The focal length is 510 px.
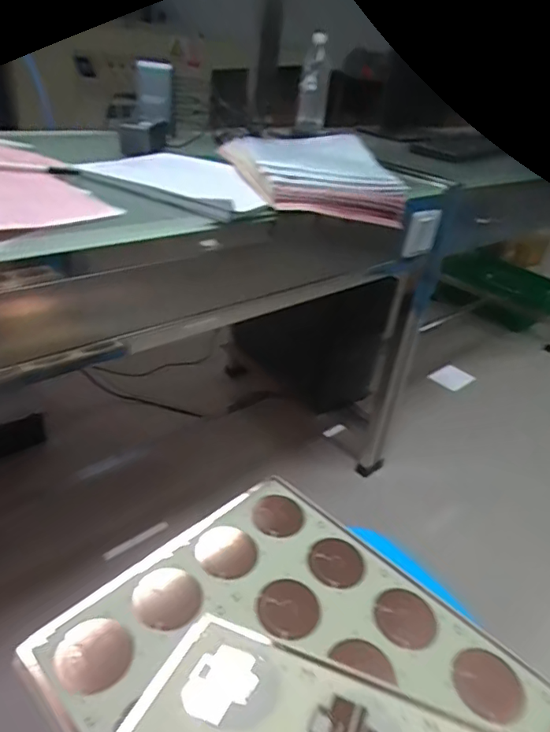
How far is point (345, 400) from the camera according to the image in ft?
4.37

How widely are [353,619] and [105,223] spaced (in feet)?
1.64

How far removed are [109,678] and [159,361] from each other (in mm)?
1039

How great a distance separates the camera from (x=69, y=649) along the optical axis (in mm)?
441

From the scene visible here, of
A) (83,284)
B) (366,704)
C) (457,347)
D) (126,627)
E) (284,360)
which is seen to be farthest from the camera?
(457,347)

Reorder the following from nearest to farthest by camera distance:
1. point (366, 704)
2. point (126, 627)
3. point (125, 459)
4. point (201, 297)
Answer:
1. point (366, 704)
2. point (126, 627)
3. point (201, 297)
4. point (125, 459)

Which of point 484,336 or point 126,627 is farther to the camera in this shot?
point 484,336

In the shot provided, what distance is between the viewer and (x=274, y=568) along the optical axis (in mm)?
540

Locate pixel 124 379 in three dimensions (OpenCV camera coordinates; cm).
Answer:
(-39.9, 3.7, 136.1)

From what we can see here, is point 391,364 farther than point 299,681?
Yes

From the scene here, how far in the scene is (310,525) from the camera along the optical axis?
1.949 feet

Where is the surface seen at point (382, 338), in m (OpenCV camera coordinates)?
(0.266, -0.069, 1.268)

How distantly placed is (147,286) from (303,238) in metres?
0.24

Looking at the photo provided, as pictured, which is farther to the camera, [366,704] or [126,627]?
[126,627]

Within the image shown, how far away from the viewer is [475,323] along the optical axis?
1.96 m

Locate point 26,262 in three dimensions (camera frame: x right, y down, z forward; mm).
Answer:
(-250, -104, 516)

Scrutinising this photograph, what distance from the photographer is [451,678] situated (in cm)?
46.7

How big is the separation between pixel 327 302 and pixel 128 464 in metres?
0.57

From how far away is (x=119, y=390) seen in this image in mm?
1370

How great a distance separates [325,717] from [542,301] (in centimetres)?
215.7

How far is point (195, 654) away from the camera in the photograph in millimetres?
377

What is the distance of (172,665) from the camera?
0.37 m

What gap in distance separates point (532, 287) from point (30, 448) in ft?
6.49
